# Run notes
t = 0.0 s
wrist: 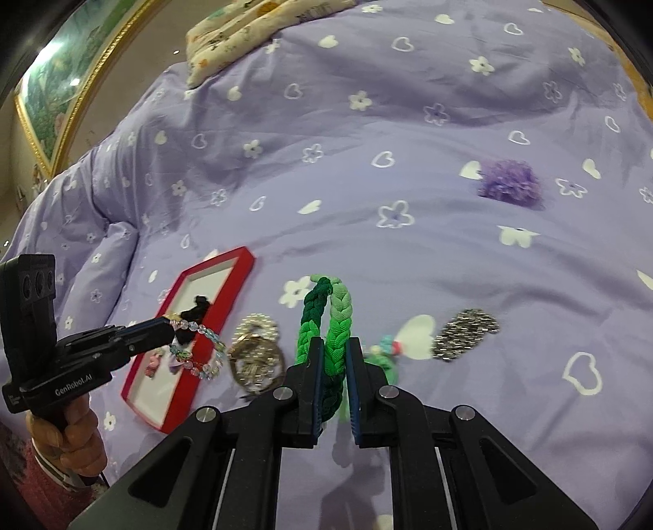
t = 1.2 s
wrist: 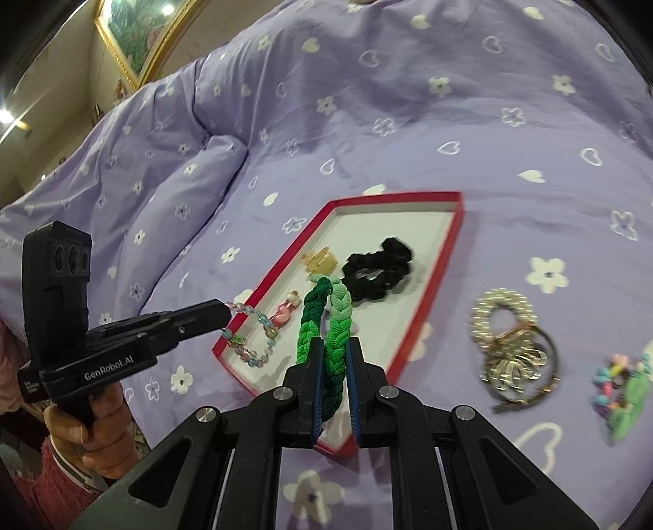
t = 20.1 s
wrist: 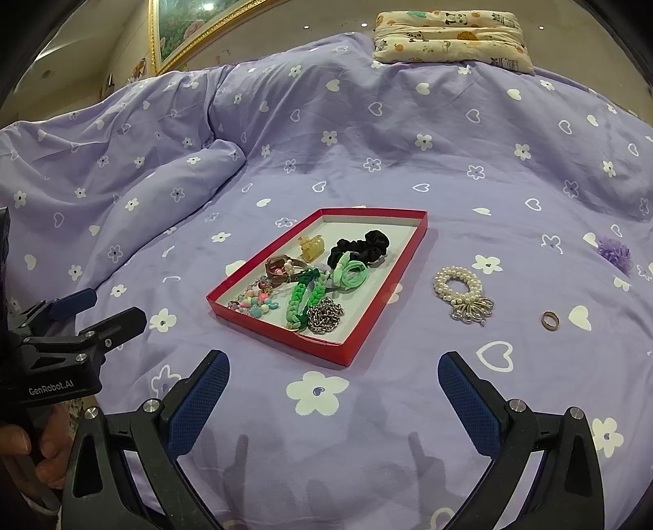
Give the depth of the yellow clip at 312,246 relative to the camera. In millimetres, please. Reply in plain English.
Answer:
It's 367 millimeters away.
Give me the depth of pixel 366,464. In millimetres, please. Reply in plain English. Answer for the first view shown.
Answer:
About 132 millimeters.
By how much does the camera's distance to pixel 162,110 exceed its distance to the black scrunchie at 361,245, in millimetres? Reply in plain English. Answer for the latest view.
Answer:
265 millimeters.
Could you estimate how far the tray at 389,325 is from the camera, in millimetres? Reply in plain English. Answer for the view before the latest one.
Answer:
I'd say 218 millimeters.
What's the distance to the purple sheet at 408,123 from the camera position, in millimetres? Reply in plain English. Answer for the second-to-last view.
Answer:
Depth: 380 millimeters.
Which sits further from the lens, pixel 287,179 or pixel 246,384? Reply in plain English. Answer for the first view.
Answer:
Pixel 287,179, it's more distant.
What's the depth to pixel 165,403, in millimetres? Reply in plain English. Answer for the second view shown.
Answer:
It's 267 millimeters away.
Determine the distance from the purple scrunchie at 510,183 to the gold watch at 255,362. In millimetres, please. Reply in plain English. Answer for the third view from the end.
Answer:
I get 329 millimeters.
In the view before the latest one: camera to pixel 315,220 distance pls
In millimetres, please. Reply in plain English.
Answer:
373 millimeters, roughly.
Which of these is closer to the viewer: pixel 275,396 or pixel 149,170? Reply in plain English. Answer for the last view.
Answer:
It's pixel 275,396.
